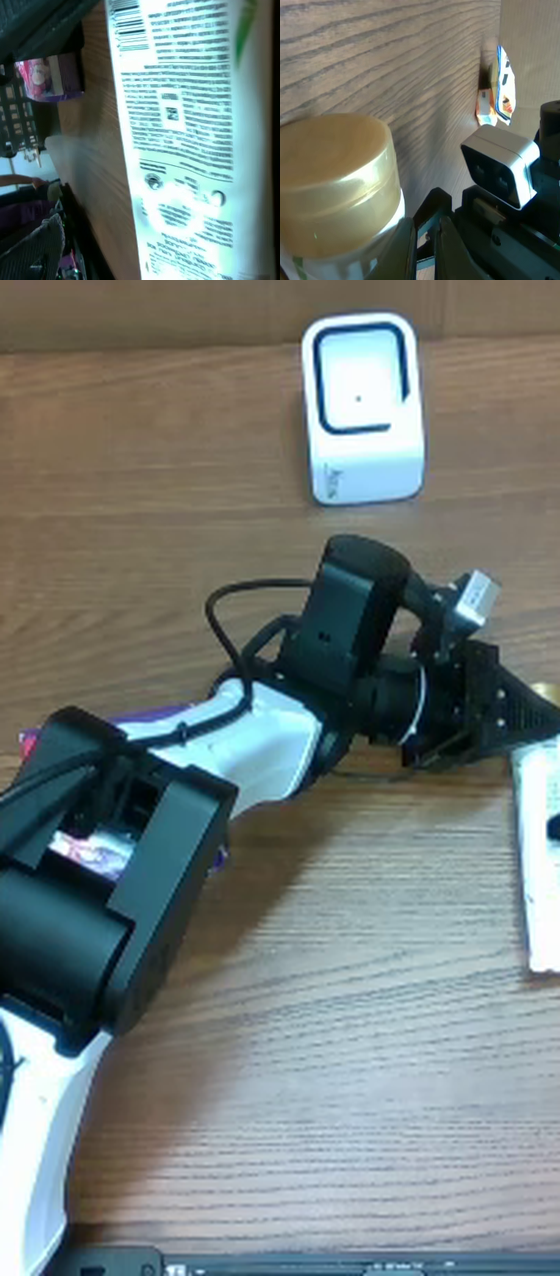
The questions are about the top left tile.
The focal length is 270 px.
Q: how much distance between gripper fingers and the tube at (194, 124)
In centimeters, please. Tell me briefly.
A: 3.9 cm, roughly.
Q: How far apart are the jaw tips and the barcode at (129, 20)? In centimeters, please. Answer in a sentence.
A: It measures 7.1 cm.
